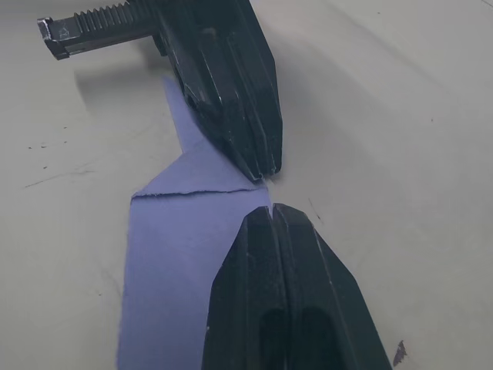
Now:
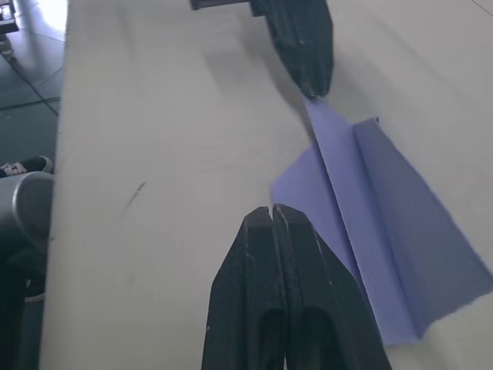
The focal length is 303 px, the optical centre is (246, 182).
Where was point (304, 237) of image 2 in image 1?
on the gripper
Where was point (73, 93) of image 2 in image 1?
out of view
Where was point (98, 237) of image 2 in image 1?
out of view
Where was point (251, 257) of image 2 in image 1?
on the gripper
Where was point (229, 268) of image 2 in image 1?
on the gripper
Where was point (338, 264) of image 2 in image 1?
on the gripper
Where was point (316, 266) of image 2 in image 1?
on the gripper
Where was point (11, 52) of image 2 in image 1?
out of view
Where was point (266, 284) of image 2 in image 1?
on the gripper
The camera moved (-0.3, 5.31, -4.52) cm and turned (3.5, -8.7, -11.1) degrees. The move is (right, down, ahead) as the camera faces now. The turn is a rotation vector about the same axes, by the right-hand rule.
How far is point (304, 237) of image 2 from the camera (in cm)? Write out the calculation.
Same point in image 1: it moves with the camera, so can't triangulate
Depth by eye ≈ 7.4 cm
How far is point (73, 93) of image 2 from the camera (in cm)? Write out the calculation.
Same point in image 1: out of view, so can't triangulate
Depth by eye ≈ 21.0 cm
